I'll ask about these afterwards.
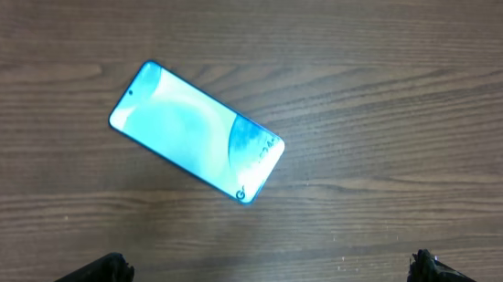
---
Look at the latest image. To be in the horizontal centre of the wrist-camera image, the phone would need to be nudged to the right.
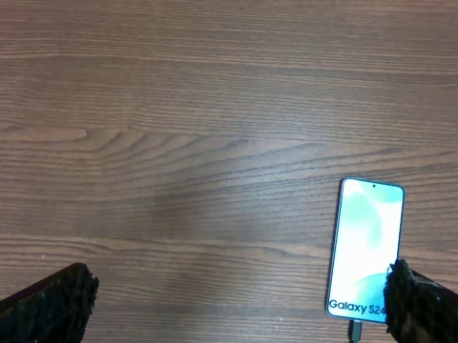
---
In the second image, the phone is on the right.
